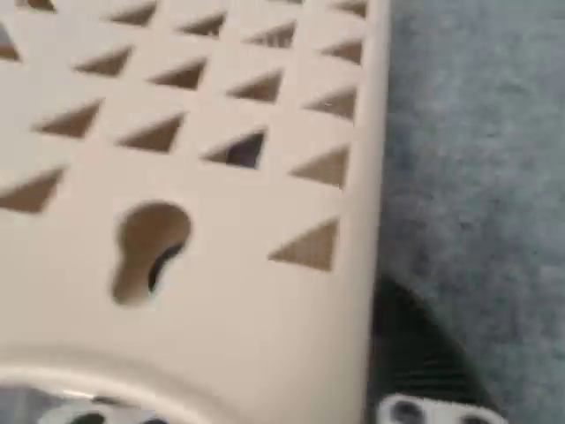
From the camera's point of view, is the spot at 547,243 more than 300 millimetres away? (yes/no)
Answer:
no
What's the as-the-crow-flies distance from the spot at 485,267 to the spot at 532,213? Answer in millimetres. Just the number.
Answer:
32
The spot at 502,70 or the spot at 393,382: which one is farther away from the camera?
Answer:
spot at 502,70
